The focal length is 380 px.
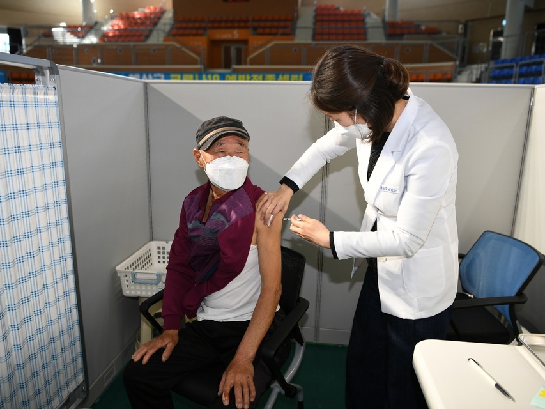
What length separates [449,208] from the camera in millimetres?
1307

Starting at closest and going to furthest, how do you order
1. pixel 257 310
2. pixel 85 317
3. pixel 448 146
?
pixel 448 146
pixel 257 310
pixel 85 317

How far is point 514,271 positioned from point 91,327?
6.68ft

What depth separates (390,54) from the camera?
933 cm

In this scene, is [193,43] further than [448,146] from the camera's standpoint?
Yes

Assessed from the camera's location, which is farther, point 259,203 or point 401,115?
point 259,203

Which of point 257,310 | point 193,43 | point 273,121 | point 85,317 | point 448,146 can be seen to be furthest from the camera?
point 193,43

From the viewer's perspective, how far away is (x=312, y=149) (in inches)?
66.9

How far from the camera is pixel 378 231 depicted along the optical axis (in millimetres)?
1267

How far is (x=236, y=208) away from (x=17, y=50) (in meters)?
12.9

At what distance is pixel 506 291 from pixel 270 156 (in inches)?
55.4

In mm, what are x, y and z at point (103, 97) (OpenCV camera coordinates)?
(-814, -517, 1860)

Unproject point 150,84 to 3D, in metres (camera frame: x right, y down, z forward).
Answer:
(-0.72, -0.71, 2.28)

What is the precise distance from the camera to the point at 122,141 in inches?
81.4

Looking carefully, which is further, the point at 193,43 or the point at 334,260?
the point at 193,43

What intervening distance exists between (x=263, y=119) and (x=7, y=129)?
131 centimetres

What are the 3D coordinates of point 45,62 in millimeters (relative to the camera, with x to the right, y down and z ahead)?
(-832, -519, 1415)

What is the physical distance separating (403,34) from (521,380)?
1231 cm

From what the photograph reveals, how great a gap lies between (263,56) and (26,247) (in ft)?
32.6

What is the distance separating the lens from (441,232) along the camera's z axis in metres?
1.31

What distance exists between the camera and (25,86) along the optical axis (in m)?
1.33

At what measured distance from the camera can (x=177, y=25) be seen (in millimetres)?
13639

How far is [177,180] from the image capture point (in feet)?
7.90
